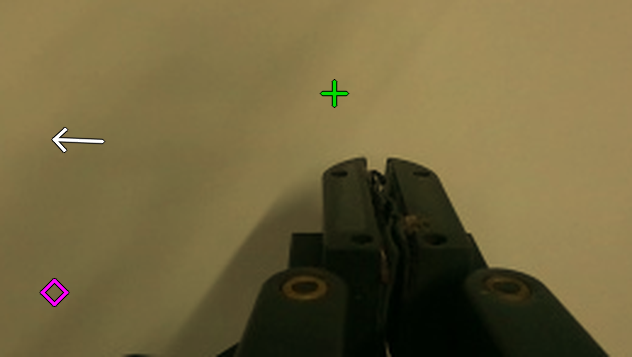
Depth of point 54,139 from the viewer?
10.8 cm.
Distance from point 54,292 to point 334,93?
7.0 cm.
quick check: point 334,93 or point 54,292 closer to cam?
Point 54,292.
